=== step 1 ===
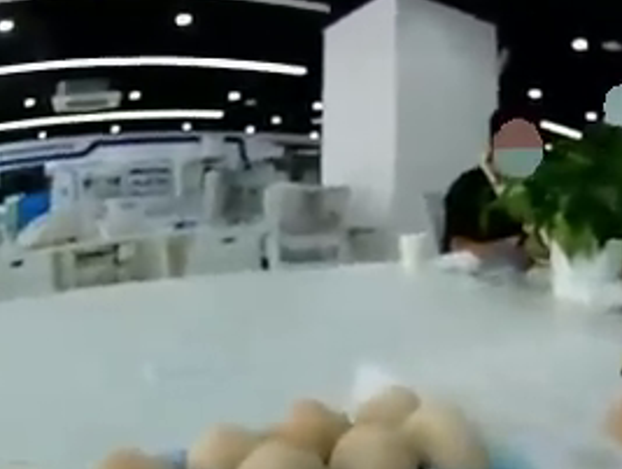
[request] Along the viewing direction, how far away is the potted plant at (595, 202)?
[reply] around 72 cm
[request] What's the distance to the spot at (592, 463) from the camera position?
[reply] around 21 cm
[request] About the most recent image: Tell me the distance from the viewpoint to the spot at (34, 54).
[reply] around 449 cm
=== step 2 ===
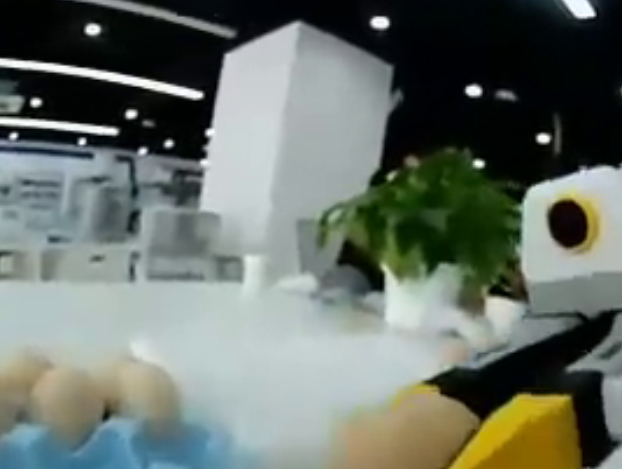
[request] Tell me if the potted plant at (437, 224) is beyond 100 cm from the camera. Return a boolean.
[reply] false
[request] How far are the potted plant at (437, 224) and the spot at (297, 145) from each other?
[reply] around 293 cm
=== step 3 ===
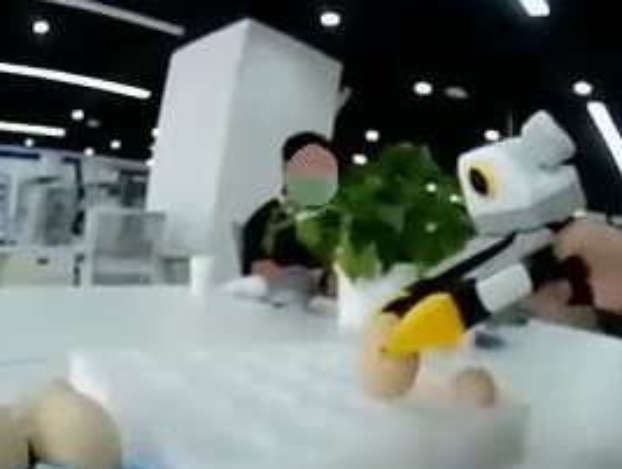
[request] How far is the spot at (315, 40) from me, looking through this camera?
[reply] around 413 cm
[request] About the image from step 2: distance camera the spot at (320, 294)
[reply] around 113 cm
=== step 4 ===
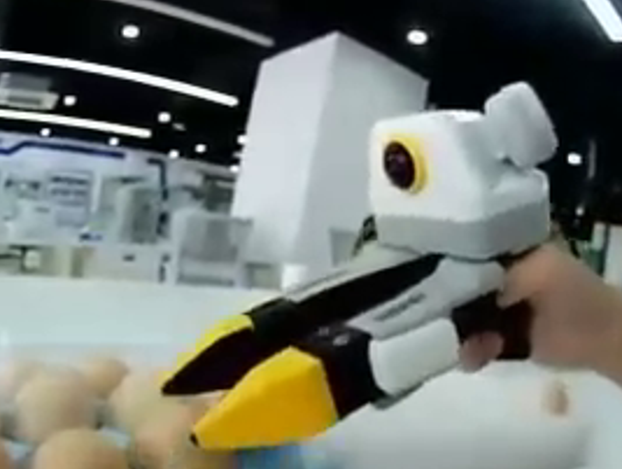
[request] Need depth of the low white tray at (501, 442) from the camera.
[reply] around 37 cm
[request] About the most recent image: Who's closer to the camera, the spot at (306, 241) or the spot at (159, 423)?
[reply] the spot at (159, 423)
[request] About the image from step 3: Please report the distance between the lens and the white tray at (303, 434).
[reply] around 25 cm
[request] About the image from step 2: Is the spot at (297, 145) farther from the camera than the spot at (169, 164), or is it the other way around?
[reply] the spot at (169, 164)
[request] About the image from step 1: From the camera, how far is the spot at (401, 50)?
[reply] around 347 cm
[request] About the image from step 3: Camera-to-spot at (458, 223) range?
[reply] around 83 cm
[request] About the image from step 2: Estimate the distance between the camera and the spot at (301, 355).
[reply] around 42 cm
